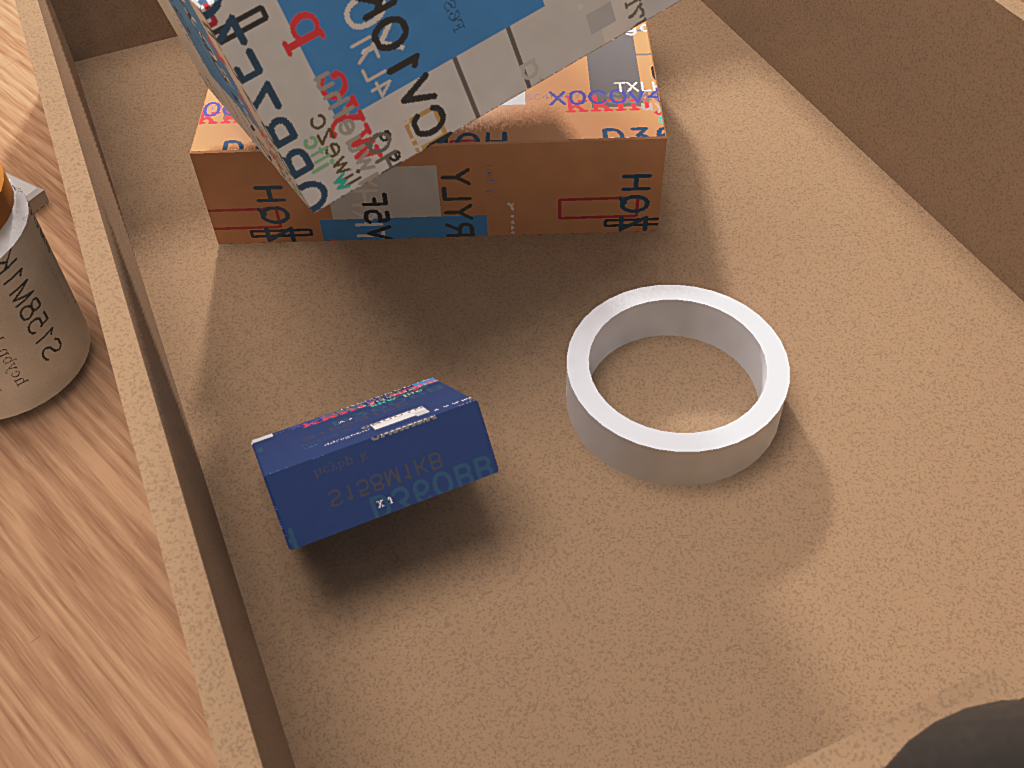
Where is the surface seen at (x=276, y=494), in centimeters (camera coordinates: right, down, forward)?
(-8.2, 3.9, 37.3)

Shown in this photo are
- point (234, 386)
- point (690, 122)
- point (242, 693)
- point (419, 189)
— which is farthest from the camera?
point (690, 122)

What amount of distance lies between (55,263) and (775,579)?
0.335 metres

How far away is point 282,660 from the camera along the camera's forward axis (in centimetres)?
39.9

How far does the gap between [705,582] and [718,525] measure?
0.027 meters

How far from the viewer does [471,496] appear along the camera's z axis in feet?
1.457

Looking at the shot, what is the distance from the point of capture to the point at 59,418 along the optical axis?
481 millimetres

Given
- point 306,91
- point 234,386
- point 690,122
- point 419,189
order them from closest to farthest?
point 306,91 < point 234,386 < point 419,189 < point 690,122

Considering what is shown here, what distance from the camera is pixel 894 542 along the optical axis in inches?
16.71

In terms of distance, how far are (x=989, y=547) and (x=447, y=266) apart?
0.909ft

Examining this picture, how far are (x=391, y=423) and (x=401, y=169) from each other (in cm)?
16.8

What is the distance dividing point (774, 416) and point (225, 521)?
0.230m

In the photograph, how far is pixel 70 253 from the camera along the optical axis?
0.552 m

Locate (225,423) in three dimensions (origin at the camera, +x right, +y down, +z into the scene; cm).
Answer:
(-12.7, 1.8, 47.3)

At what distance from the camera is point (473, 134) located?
506 mm

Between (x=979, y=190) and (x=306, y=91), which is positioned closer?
(x=306, y=91)

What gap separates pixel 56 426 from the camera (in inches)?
18.82

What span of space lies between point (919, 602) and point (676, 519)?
0.318ft

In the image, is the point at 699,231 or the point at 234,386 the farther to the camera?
the point at 699,231

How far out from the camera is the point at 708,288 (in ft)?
1.701

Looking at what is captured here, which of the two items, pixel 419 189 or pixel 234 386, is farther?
pixel 419 189

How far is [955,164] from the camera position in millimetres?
519

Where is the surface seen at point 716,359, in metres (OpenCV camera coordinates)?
(0.094, -0.011, 0.489)
